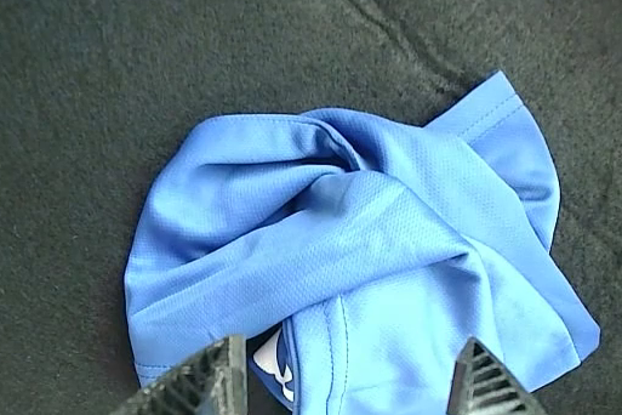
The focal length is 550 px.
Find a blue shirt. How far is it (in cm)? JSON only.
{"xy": [363, 299], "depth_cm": 24.5}
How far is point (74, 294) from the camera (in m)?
0.273
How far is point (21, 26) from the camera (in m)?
0.257
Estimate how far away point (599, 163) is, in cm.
28.9
